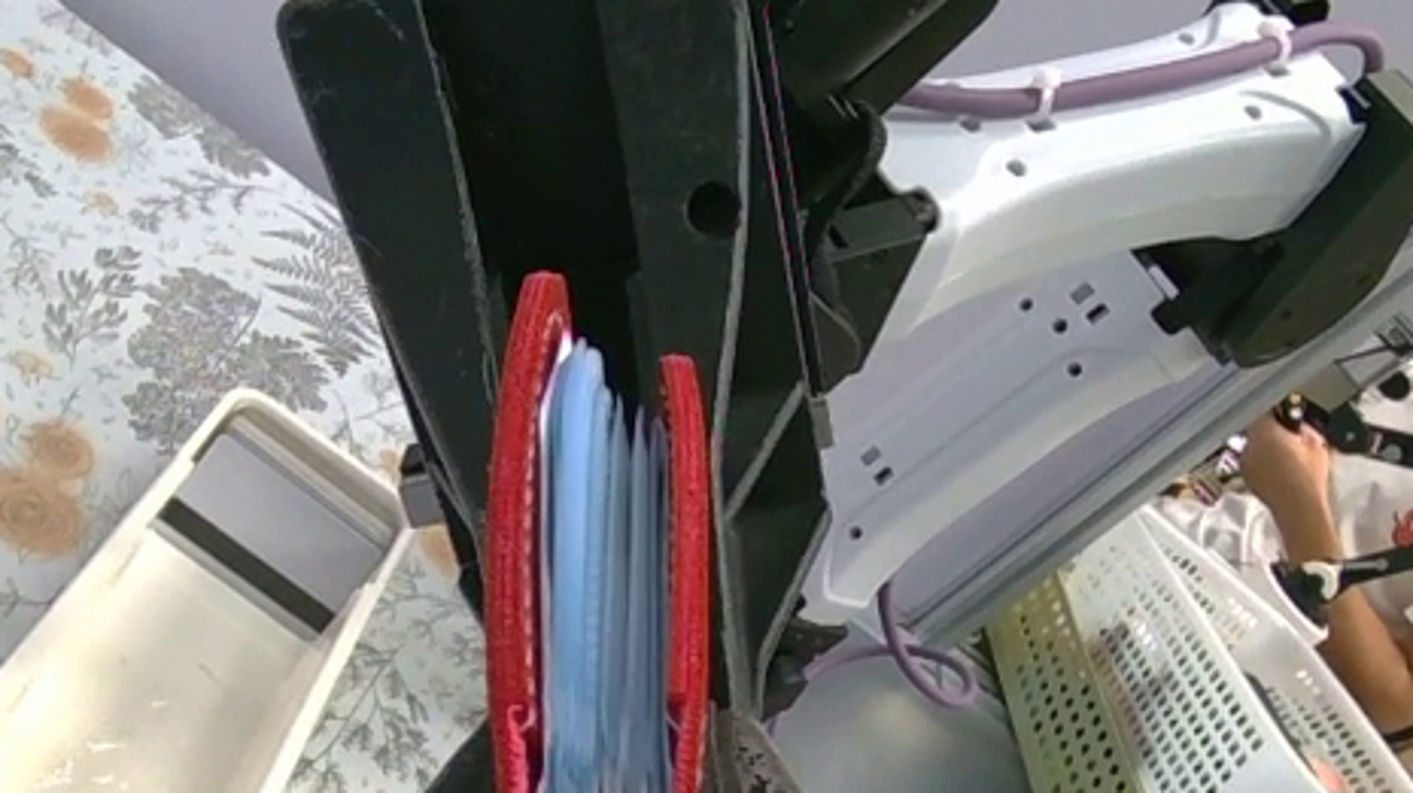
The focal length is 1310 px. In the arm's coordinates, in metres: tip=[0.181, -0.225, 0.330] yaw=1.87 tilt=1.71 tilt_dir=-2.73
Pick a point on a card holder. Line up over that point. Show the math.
Card holder: pixel (603, 521)
Where the gripper would land: below the image
Offset right in the image ≈ -0.024 m
Offset up in the image ≈ -0.010 m, ignoring height (the point only appears above the landing spot because of the viewpoint)
Image right, in the arm's axes = (cos(yaw), sin(yaw)) = (cos(1.87), sin(1.87)) = (-0.295, 0.956)
Image up, in the arm's axes = (-sin(yaw), cos(yaw)) = (-0.956, -0.295)
Move = offset right · image right + offset up · image up = -0.024 · (-0.295, 0.956) + (-0.010) · (-0.956, -0.295) = (0.017, -0.020) m
Target = tip + move = (0.181, -0.225) + (0.017, -0.020) = (0.198, -0.245) m
Length of the move = √(0.017² + (-0.020)²) = 0.026 m
Lined up before the move (within 0.02 m)? 0.026 ≥ 0.02, so no
